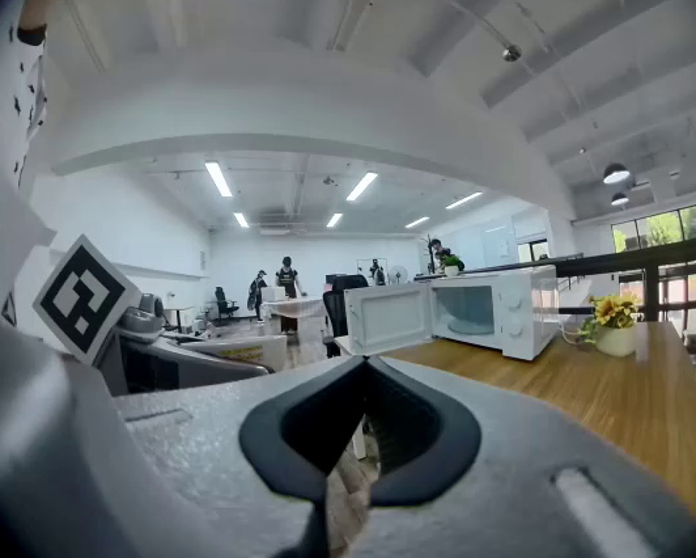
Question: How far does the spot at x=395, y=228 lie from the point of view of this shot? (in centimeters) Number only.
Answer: 551.2

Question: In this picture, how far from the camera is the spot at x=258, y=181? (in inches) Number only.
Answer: 151.7

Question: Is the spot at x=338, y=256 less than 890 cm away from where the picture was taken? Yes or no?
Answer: Yes.

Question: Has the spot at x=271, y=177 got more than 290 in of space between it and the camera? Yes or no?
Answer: No.

